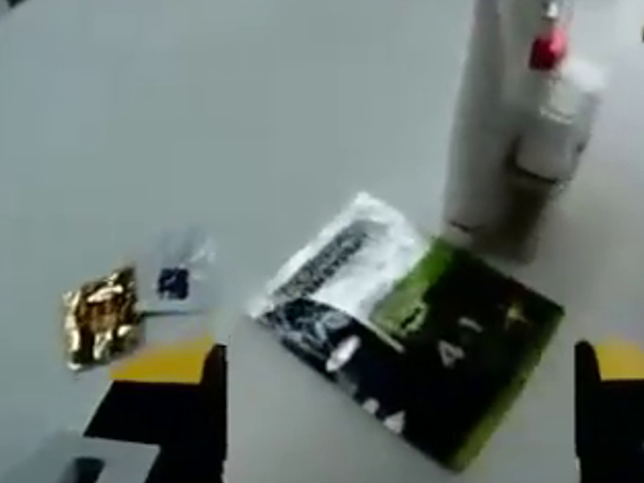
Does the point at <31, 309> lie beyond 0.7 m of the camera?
nope
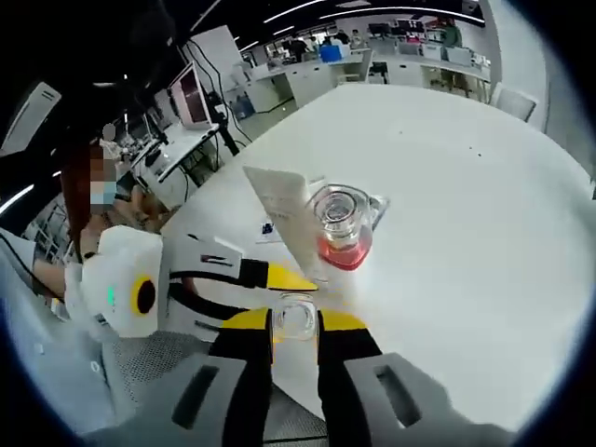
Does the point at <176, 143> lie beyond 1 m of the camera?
nope
